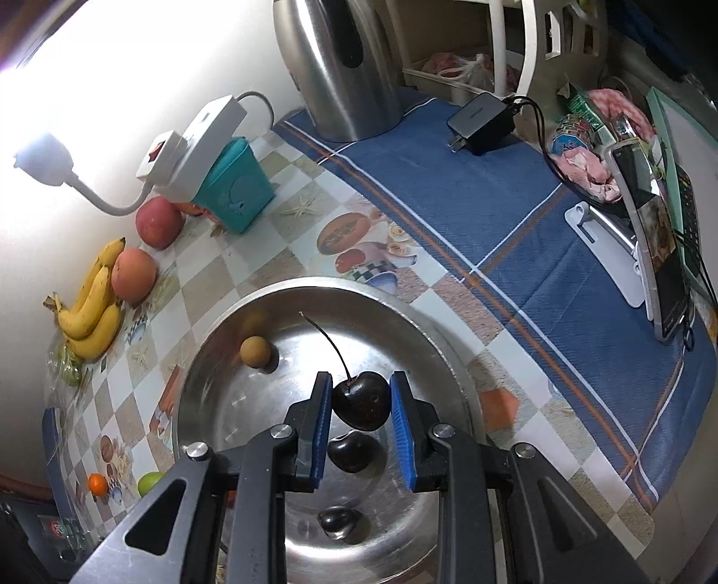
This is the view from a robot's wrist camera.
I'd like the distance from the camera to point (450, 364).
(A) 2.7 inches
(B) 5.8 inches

(B)

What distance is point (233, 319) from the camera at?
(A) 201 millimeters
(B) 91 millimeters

(A)

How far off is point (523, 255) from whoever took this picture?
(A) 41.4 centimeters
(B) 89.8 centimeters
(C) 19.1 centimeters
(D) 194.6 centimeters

(C)

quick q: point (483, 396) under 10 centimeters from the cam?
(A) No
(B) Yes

(A)

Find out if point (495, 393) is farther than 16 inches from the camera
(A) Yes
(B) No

(B)

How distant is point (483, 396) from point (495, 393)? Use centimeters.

0.9 centimeters

